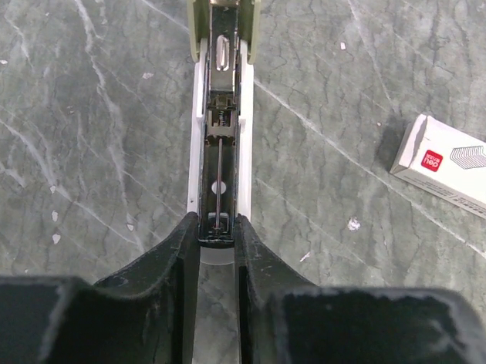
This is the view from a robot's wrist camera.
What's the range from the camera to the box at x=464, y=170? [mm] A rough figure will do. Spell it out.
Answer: one hundred fifty-five millimetres
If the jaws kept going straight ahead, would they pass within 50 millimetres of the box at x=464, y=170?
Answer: no
